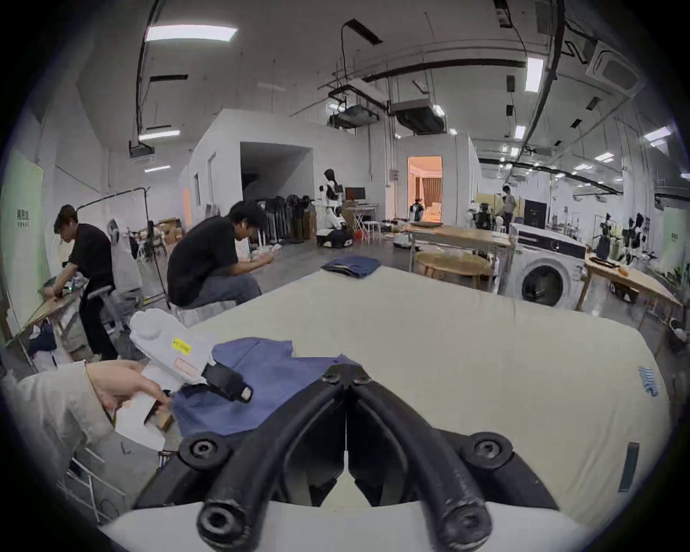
distance from camera to the surface at column 408, row 126 (millimetres): 4531
range to the surface at column 521, row 238 (millimetres): 1031
more distant of the surface at column 211, row 399 / the surface at column 258, row 315: surface at column 258, row 315
viewer distance to the surface at column 335, row 203 (millimetres): 3863
